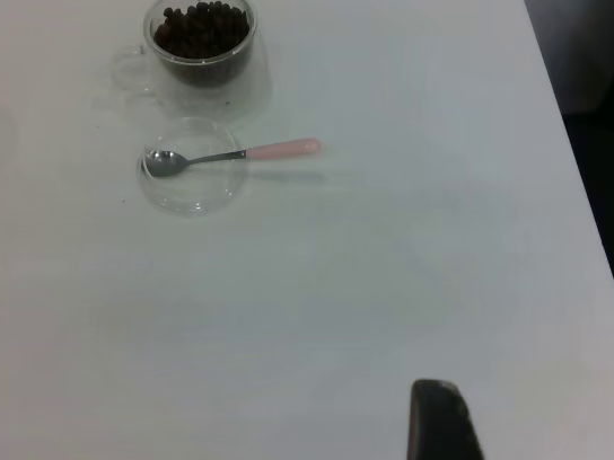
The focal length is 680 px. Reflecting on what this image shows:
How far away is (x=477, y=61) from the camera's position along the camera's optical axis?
2.009 feet

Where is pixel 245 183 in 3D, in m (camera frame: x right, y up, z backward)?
(-0.049, 0.038, -0.551)

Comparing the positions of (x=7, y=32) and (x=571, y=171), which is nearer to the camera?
(x=571, y=171)

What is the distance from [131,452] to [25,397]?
3.35 inches

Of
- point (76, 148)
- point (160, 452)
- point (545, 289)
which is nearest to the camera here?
point (160, 452)

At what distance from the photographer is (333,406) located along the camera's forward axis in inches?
18.19

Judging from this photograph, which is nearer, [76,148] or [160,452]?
[160,452]

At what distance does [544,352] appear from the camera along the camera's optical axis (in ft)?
1.58

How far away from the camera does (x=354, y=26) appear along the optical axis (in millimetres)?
634

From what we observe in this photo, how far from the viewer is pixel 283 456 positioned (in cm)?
44.6

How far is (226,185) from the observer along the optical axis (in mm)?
550

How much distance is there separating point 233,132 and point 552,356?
0.30 metres

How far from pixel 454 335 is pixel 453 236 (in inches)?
3.17

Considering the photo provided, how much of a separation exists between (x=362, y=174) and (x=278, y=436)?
0.22 meters

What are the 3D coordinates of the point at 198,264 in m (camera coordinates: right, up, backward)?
(-0.082, -0.026, -0.515)

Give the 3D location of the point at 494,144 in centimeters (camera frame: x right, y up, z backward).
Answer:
(15.3, 7.0, -56.8)

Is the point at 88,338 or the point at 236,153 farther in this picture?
the point at 236,153

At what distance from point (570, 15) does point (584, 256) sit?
0.65m

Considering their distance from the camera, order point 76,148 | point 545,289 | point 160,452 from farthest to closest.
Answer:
1. point 76,148
2. point 545,289
3. point 160,452

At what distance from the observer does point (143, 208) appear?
540 millimetres

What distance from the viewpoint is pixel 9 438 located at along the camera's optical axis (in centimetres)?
45.2

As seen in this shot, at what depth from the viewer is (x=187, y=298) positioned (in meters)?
0.50

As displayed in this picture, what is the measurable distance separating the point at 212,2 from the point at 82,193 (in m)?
0.19
